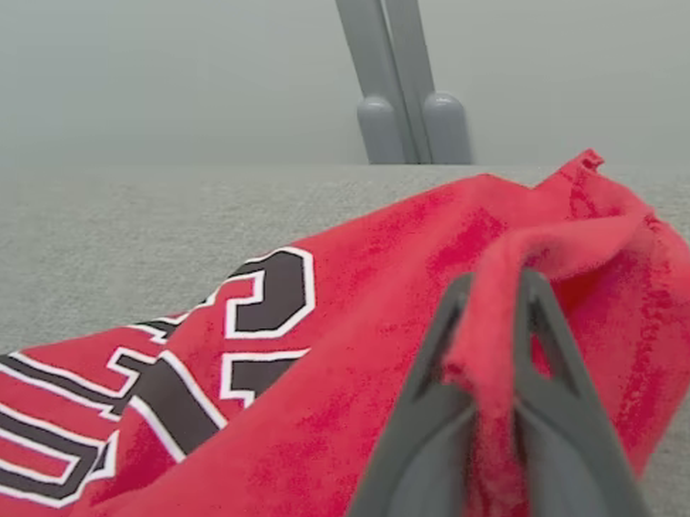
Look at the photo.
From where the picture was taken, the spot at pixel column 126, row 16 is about 0.711 m away.
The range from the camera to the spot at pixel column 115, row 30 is 0.727 m.
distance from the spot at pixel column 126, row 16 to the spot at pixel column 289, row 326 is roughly 0.572 m
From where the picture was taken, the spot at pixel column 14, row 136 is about 0.881 m away.
